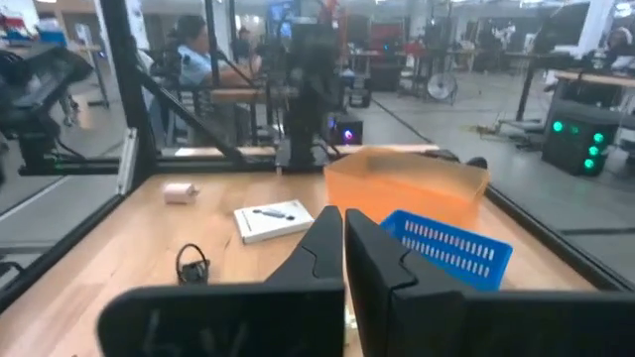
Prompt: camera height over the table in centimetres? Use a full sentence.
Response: The lens's height over the table is 28.6 centimetres.

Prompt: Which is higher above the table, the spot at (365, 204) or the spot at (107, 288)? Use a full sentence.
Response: The one that's higher is the spot at (365, 204).

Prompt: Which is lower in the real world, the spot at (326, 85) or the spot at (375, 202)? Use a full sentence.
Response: The one that's lower is the spot at (375, 202).

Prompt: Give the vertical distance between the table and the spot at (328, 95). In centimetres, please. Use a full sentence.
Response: Measured up from the table, the spot at (328, 95) is at 20.2 centimetres.

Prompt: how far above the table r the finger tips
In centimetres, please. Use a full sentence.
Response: The fingertips are 22.6 centimetres off the table.

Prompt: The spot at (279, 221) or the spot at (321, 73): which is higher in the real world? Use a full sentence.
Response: Of the spot at (279, 221) and the spot at (321, 73), the spot at (321, 73) is higher.

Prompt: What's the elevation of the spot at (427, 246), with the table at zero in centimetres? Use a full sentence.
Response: The spot at (427, 246) is 2.1 centimetres above the table.

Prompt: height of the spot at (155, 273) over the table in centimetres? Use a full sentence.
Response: Measured up from the table, the spot at (155, 273) is at 0.0 centimetres.

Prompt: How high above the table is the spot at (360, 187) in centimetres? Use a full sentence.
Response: The spot at (360, 187) is 5.2 centimetres above the table.

